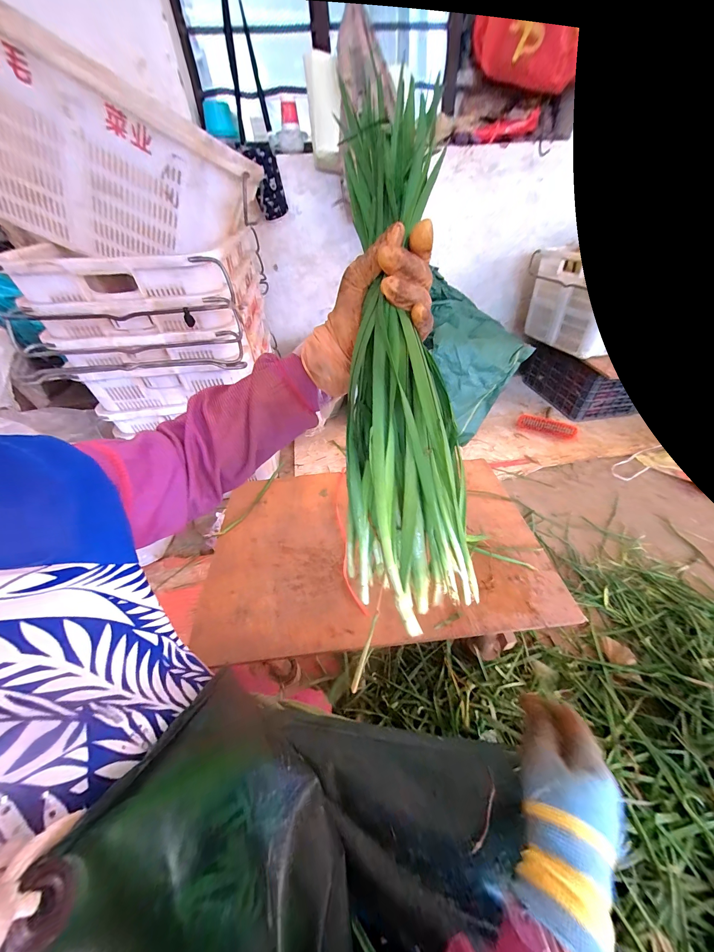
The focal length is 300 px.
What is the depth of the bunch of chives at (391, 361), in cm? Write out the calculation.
Edges: (377, 80), (419, 634)
Real size ≈ 43.0 cm
Size in pixels = √((419 - 377)² + (634 - 80)²) = 556 px
Distance from the camera = focal length × real size / size in pixels = 300 × 43.0 / 556 = 23.2 cm
